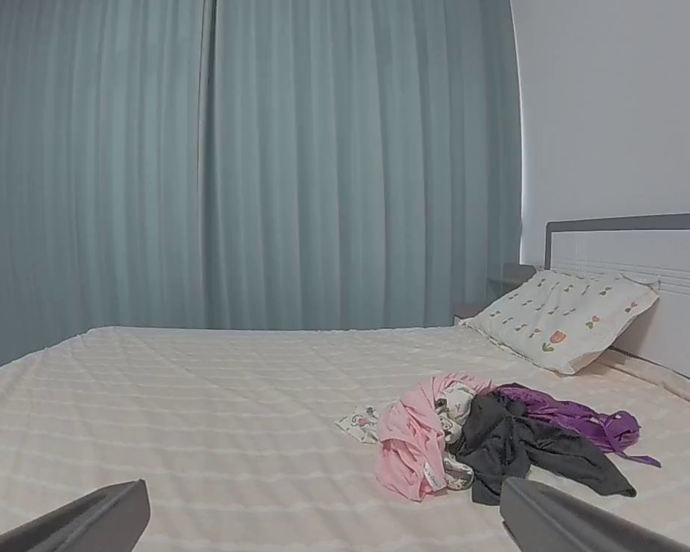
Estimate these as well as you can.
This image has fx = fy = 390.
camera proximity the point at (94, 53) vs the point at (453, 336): the point at (453, 336)
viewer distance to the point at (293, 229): 1.90 meters
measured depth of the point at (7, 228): 1.83 meters
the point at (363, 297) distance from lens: 1.94 meters
